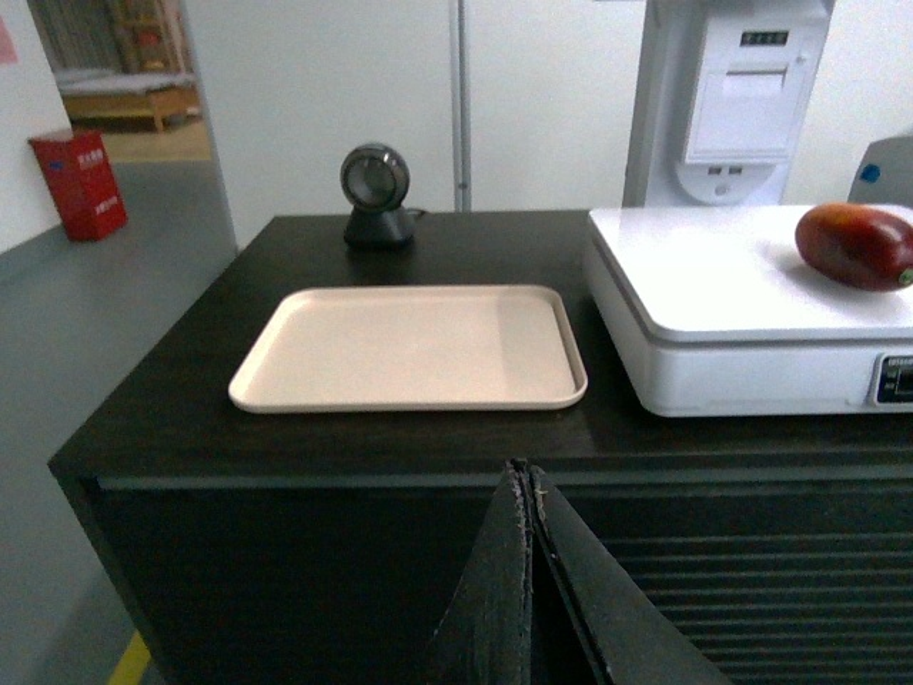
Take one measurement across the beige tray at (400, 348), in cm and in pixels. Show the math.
Actual size: about 30.0 cm
Endpoints: (251, 350), (575, 346)
Size in pixels = sqrt((575 - 251)^2 + (350 - 346)^2) = 324 px
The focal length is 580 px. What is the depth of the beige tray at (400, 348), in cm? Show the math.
Depth = focal length * actual size / size in pixels = 580 * 30.0 / 324 = 53.7 cm
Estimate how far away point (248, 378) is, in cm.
50.3
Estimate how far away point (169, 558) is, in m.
0.47
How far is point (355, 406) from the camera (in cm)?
46.0
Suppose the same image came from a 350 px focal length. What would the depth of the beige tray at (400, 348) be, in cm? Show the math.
Depth = focal length * actual size / size in pixels = 350 * 30.0 / 324 = 32.4 cm
